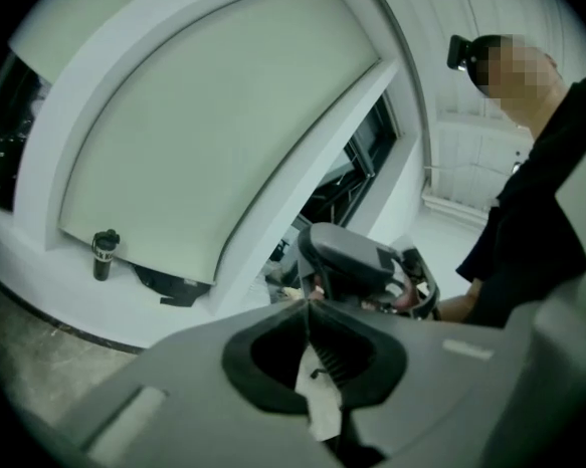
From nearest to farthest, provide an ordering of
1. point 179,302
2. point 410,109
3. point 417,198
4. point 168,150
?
point 168,150 → point 179,302 → point 410,109 → point 417,198

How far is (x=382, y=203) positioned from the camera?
3.697ft

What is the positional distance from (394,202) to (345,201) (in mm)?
470

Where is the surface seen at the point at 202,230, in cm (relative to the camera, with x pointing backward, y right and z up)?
(-59.8, -38.7, 1.2)

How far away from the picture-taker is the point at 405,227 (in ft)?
5.767

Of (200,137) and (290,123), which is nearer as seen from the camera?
(200,137)

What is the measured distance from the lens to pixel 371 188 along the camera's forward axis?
124.0 cm

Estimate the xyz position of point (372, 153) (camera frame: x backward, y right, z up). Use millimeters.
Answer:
(-1356, 840, 859)

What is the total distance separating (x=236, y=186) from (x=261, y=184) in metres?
0.119

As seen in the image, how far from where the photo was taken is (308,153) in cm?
63.5

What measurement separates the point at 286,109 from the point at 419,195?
2190mm

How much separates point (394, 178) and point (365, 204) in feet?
1.190

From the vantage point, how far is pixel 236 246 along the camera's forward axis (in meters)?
0.702

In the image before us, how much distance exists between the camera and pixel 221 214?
621 millimetres

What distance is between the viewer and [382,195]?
3.772 ft

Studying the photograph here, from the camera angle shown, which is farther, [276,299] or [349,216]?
[349,216]

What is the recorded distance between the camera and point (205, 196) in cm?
54.7

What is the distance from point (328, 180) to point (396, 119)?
958mm

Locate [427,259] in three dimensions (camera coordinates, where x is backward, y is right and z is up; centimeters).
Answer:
(-174.7, 196.6, -40.6)

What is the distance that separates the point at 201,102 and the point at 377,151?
1592 millimetres

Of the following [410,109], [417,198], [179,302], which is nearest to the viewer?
[179,302]

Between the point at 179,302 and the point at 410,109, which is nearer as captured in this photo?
the point at 179,302

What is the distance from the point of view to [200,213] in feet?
1.850
